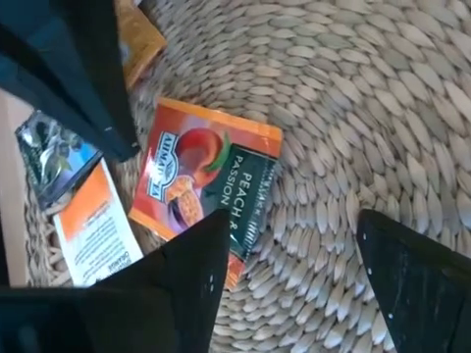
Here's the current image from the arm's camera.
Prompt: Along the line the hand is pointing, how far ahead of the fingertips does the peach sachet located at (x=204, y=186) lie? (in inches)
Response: 1.1 in

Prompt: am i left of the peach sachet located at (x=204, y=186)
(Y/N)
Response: N

